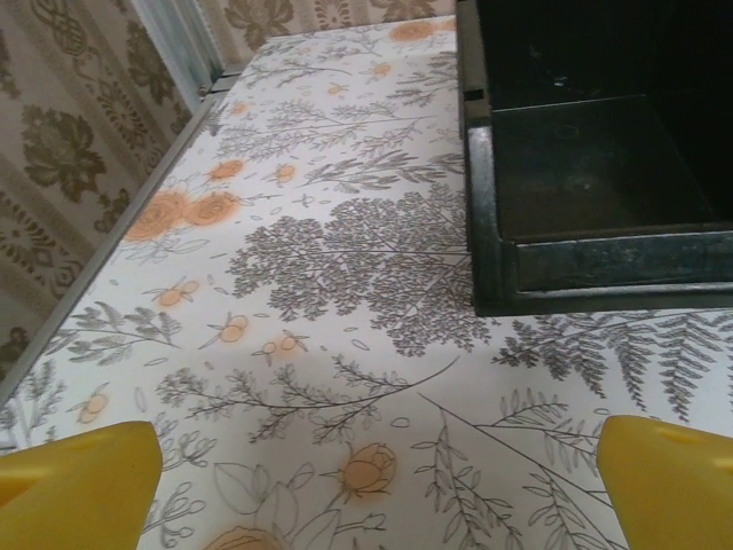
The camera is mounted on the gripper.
Input: How far are pixel (x=273, y=86) and the black bin at pixel (x=596, y=172) from each other?
Output: approx. 10.3 inches
Input: How far are pixel (x=89, y=484) and pixel (x=493, y=102) from each other?
Output: approx. 10.9 inches
Input: How far are pixel (x=53, y=390) and pixel (x=155, y=481) from each other?
Output: approx. 6.2 inches
Input: How far are pixel (x=116, y=189) and pixel (x=354, y=463) from each other?
Output: approx. 12.9 inches
Input: Say which is nearer to the lens: the black bin at pixel (x=596, y=172) or pixel (x=89, y=484).
Output: pixel (x=89, y=484)
